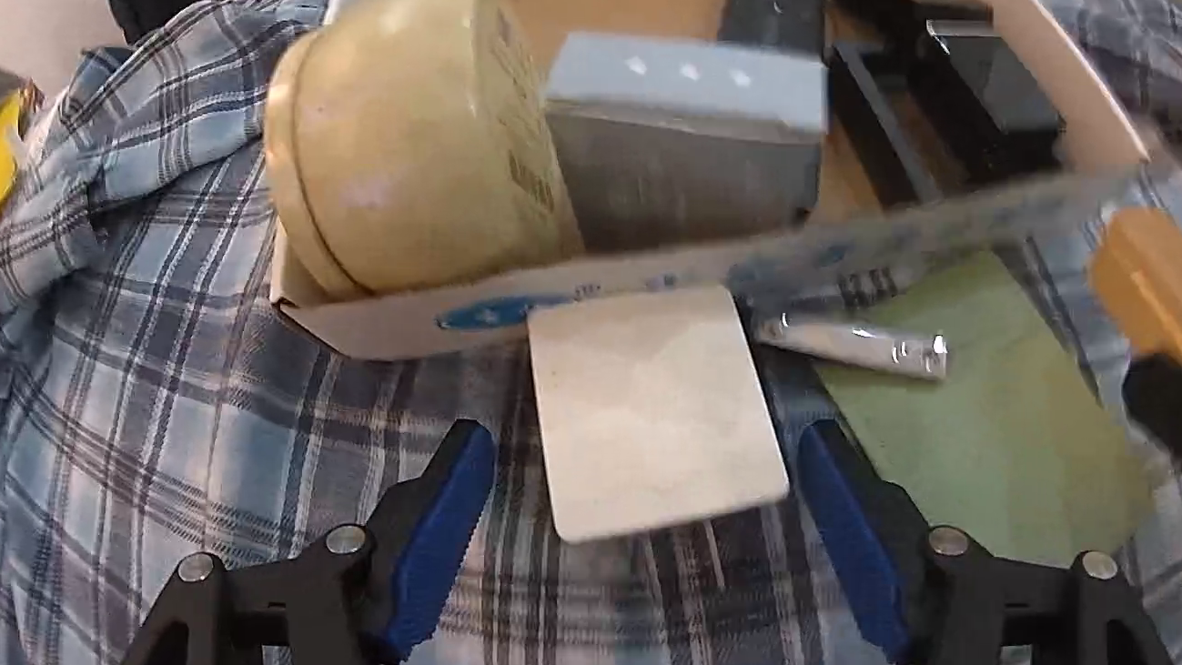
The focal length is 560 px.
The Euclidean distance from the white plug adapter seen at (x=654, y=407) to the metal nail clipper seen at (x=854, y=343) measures 5.4 centimeters.
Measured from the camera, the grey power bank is 8.7 centimeters away.
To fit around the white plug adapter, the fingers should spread 4.4 centimeters.
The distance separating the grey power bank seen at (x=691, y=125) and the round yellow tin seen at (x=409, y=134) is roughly 4.7 centimeters.
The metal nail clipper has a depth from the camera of 12.8 centimeters.
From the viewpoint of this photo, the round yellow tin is 8.6 centimeters away.
